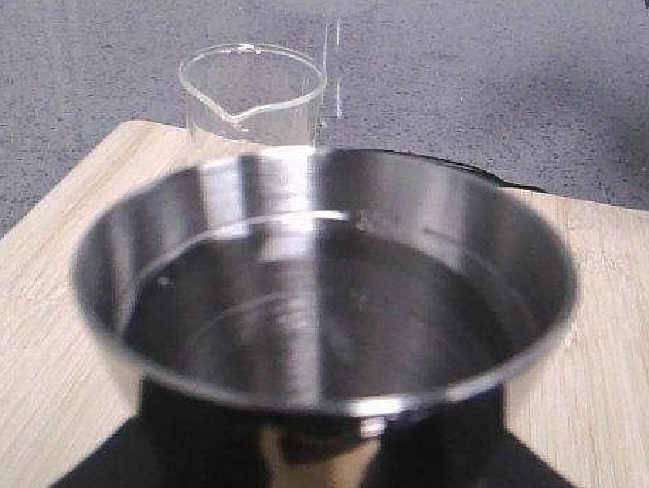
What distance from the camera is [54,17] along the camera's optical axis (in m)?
0.462

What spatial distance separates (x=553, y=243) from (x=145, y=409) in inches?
2.10

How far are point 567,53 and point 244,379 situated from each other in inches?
17.74

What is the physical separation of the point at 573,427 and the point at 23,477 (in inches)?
5.73

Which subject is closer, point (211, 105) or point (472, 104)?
point (211, 105)

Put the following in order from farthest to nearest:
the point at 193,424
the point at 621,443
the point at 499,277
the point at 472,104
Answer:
the point at 472,104, the point at 621,443, the point at 499,277, the point at 193,424

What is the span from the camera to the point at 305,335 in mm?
109

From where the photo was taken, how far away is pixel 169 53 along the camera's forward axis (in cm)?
43.0

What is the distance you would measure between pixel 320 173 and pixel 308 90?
0.451 feet

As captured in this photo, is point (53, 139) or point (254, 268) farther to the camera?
point (53, 139)

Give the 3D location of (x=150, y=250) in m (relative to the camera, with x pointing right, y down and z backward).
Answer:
(-0.025, 0.001, -0.100)

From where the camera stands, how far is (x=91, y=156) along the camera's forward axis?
29.5 cm

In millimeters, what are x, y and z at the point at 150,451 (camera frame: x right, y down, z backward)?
(-17, 20, -70)

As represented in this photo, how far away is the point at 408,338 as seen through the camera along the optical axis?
10.8 centimetres

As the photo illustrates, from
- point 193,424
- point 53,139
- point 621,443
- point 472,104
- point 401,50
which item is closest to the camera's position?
point 193,424

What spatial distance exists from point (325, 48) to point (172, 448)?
0.416 meters

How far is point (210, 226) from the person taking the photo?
4.29 inches

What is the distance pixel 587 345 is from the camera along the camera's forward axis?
9.02 inches

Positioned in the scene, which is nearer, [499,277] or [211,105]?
[499,277]

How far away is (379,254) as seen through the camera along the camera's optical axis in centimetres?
11.2

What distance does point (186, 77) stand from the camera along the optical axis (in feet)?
0.755

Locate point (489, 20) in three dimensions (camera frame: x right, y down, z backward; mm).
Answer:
(126, -170, -523)
